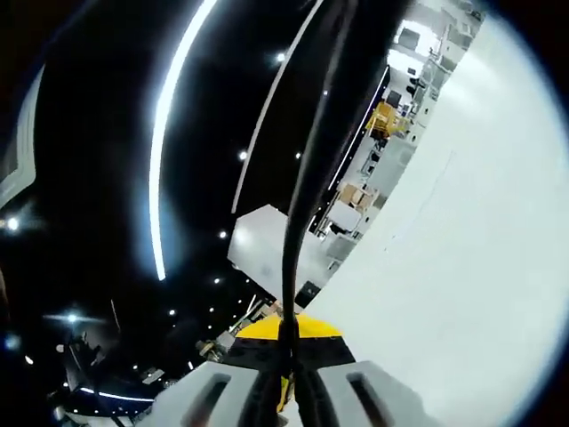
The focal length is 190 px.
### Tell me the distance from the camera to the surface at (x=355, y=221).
2.38 m

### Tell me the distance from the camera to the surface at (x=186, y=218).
2.75 m

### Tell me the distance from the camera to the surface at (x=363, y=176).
5.69 m

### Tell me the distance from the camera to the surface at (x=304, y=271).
2.93 m

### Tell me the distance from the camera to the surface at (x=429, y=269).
0.17 m

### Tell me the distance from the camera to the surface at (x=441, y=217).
0.20 m

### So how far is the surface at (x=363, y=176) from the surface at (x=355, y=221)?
4.00 m

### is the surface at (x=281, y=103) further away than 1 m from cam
Yes

